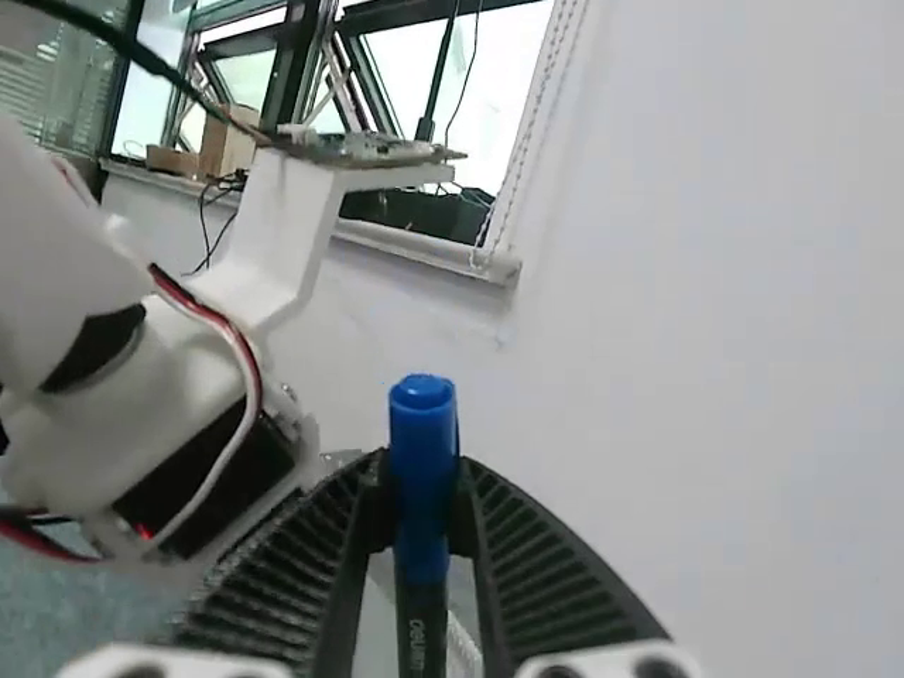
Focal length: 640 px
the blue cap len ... 0.042 m.
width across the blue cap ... 0.012 m.
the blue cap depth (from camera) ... 0.118 m.
